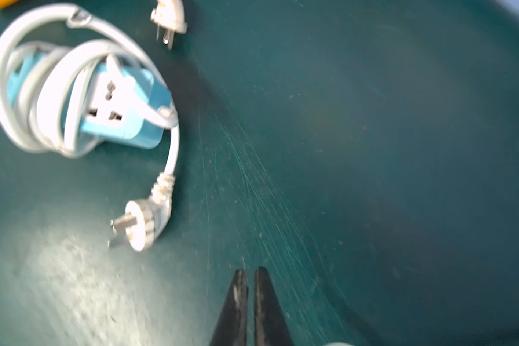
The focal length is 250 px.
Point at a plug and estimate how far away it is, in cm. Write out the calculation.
Position in the image: (169, 13)
Edge pixels: (150, 17), (184, 10)
Size in pixels = √((184 - 150)² + (17 - 10)²) = 35 px
Real size ≈ 3.3 cm
Distance = focal length · real size / size in pixels = 250 · 3.3 / 35 = 23.6 cm
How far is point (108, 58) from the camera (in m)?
0.181
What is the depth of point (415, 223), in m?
0.221
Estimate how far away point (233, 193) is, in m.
0.224
